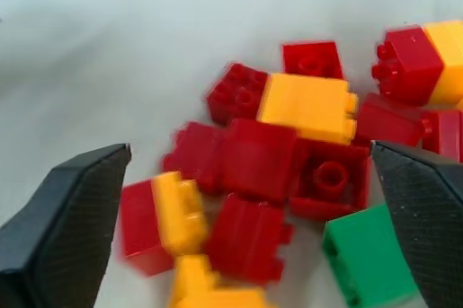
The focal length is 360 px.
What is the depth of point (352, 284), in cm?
12.1
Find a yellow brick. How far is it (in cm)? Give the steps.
Location: (317, 107)
Edges: (262, 100), (353, 113)
Size in pixels = sqrt((353 - 262)^2 + (113 - 100)^2) = 92 px
Real size ≈ 4.1 cm
Depth = focal length * real size / size in pixels = 360 * 4.1 / 92 = 16.0 cm
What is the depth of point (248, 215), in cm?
14.1
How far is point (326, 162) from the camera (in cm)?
14.9
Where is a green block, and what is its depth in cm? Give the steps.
Location: (365, 287)
Edges: (349, 215), (384, 306)
Size in pixels = sqrt((384 - 349)^2 + (306 - 215)^2) = 97 px
Real size ≈ 3.2 cm
Depth = focal length * real size / size in pixels = 360 * 3.2 / 97 = 11.9 cm
